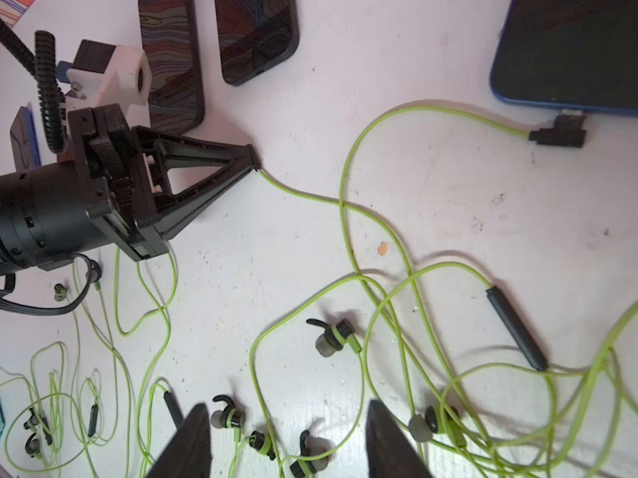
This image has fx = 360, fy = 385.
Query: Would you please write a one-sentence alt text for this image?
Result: A black robot gripper works among tangled earphone cables and dark devices on a pale tabletop.
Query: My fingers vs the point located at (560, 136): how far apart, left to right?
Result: right 118 mm
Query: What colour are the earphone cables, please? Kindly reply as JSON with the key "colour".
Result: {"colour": "lime green"}
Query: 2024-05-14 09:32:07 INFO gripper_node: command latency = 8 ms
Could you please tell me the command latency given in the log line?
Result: 8 ms
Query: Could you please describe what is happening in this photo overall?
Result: A black robotic gripper is reaching over a pale, slightly marked table and appears to be holding the end of a thin cable. Tangled earphone cords are spread across the surface, along with several dark, flat devices. Two dark fingertips, probably those of the gripper carrying the camera, show at the bottom edge.
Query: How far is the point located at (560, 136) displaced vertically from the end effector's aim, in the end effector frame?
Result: up 49 mm
